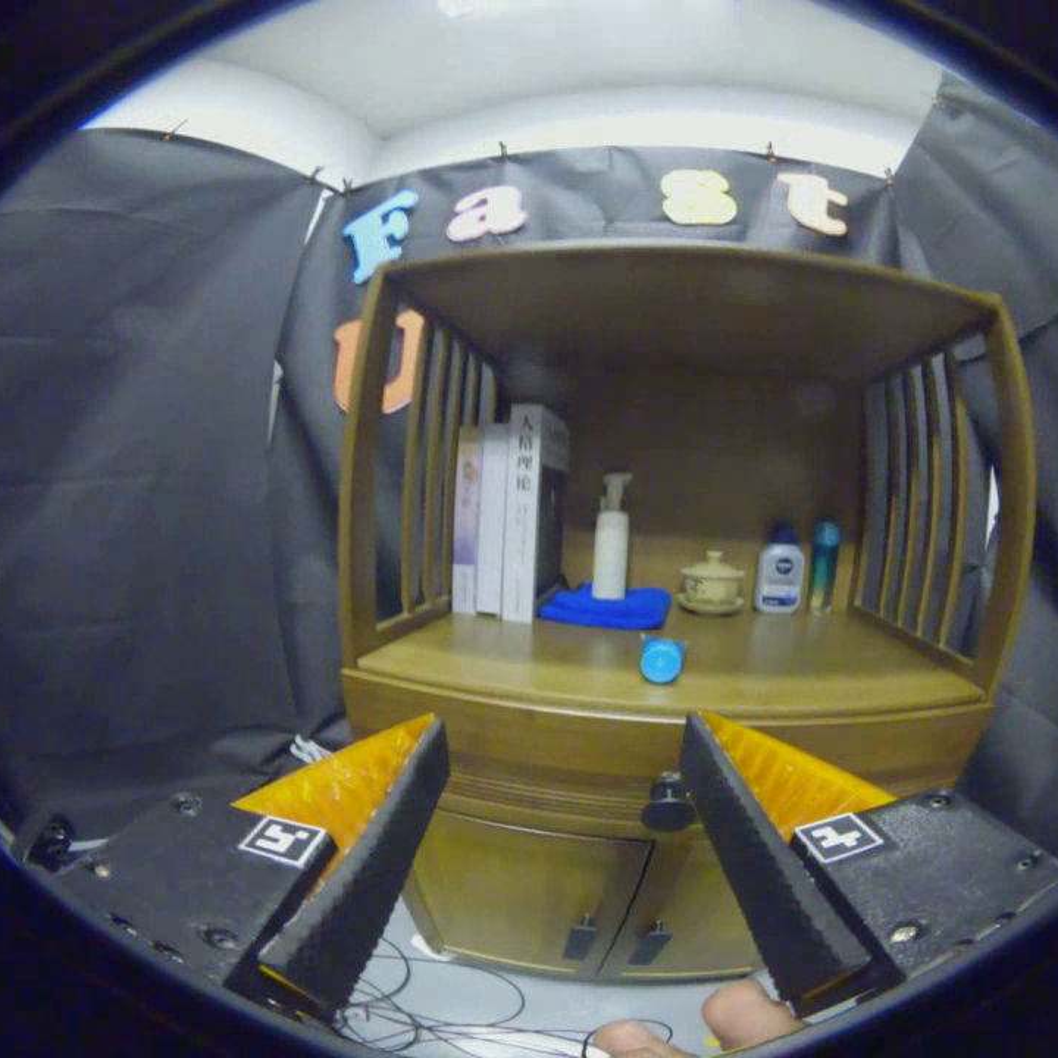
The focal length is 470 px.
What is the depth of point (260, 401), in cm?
94.8
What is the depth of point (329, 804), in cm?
8.1
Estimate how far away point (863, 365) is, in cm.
45.8
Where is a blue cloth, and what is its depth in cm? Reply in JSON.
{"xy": [572, 607], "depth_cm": 53.1}
